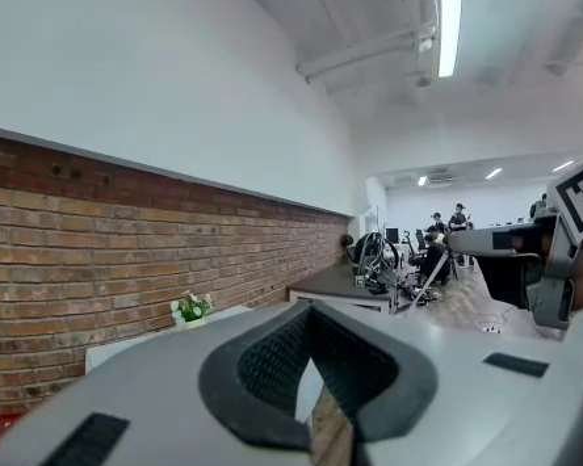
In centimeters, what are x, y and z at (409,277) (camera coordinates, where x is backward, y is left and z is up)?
(-384.4, -248.8, -101.5)

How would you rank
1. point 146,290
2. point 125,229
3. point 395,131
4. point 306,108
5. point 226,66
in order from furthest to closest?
point 395,131, point 306,108, point 226,66, point 146,290, point 125,229

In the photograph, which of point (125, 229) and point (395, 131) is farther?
point (395, 131)

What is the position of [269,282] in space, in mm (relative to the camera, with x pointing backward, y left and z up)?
(-1421, 156, -360)

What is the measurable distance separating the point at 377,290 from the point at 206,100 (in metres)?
1.502

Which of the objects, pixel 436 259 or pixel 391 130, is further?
pixel 436 259

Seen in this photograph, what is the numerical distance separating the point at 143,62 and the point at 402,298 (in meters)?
3.971

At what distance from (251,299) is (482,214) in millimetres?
6387

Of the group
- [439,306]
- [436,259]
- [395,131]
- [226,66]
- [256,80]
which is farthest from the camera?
[436,259]

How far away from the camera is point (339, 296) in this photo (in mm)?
1362

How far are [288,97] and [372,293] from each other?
1.632 metres

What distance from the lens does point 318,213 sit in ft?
7.058

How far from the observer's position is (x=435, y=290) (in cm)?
303.0

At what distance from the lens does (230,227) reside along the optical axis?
3.704ft

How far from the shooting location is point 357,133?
297.7 centimetres

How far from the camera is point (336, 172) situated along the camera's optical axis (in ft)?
7.546

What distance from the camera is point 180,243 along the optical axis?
34.21 inches

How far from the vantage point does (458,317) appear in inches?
78.21

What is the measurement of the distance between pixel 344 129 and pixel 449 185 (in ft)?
13.976

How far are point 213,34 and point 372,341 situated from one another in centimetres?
138.3

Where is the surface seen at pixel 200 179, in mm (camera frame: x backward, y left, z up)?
(-814, 405, 229)

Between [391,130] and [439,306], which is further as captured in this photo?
[391,130]

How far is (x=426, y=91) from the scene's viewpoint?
220.1cm
